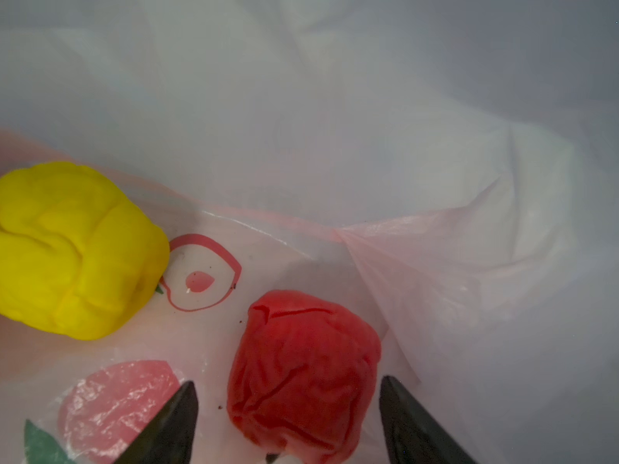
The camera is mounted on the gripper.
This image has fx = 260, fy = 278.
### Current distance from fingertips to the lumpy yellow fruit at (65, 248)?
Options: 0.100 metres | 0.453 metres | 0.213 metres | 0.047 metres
0.100 metres

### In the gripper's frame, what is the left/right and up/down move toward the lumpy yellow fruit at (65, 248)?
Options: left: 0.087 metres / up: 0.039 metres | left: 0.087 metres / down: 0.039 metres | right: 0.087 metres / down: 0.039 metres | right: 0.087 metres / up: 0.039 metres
left: 0.087 metres / up: 0.039 metres

